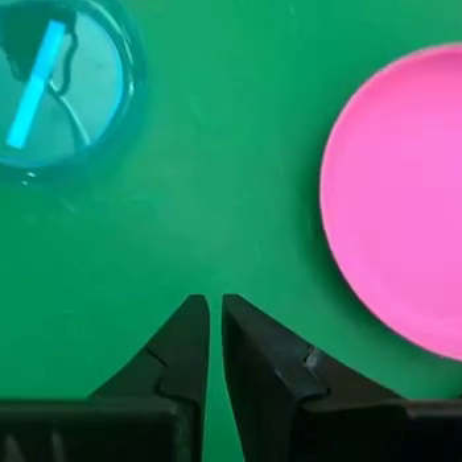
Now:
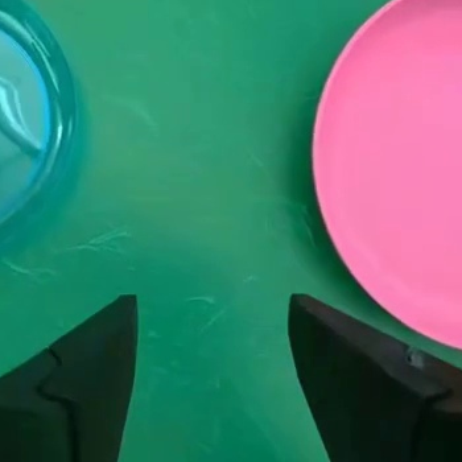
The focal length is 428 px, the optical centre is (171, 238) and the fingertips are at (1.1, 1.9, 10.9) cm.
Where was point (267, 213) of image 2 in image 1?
[279, 210]
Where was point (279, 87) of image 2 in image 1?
[308, 109]
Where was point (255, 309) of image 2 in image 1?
[253, 287]
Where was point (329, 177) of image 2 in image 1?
[333, 191]
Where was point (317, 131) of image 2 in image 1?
[329, 146]
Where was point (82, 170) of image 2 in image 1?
[136, 140]
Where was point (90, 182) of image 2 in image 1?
[141, 151]
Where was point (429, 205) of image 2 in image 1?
[418, 230]
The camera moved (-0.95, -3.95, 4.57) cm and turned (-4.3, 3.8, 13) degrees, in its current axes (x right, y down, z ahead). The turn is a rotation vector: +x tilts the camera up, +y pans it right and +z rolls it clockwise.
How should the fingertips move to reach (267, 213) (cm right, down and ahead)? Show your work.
In image 1: (279, 210)
Lens distortion: small
Corrected for the turn = (279, 210) rotated by (4.3, -3.8, -13) degrees = (238, 158)
Disparity in y = 158 - 213 = -55 px
Pixels from centre = 158 - 238 = -80 px
Depth = (focal length * move down - pixels from centre * move ahead) / disparity = (428 * (-3.95) - (-80) * 4.57) / (-55) = (-1690.6 - (-365.6)) / (-55) = -1325 / (-55) = 24.1 cm
Right of the camera = (x - centre x) * depth / focal length = (267 - 171) * 24.1 / 428 = 5.4 cm
Down from the camera = (y - centre y) * depth / focal length = (213 - 238) * 24.1 / 428 = -1.4 cm
Offset = (right, down, depth) - fingertips = (5.4, -1.4, 24.1) - (1.1, 1.9, 10.9) = (4.3, -3.3, 13.2) cm
Would closing now pinch that exact spot? no
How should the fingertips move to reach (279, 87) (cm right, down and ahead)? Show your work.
In image 1: (308, 109)
Lens distortion: small
Corrected for the turn = (308, 109) rotated by (4.3, -3.8, -13) degrees = (245, 51)
Disparity in y = 51 - 87 = -36 px
Pixels from centre = 51 - 238 = -187 px
Depth = (focal length * move down - pixels from centre * move ahead) / disparity = (428 * (-3.95) - (-187) * 4.57) / (-36) = (-1690.6 - (-854.59)) / (-36) = -836.01 / (-36) = 23.2 cm
Right of the camera = (x - centre x) * depth / focal length = (279 - 171) * 23.2 / 428 = 5.9 cm
Down from the camera = (y - centre y) * depth / focal length = (87 - 238) * 23.2 / 428 = -8.2 cm
Offset = (right, down, depth) - fingertips = (5.9, -8.2, 23.2) - (1.1, 1.9, 10.9) = (4.8, -10.1, 12.3) cm
Would closing now pinch that exact spot? no
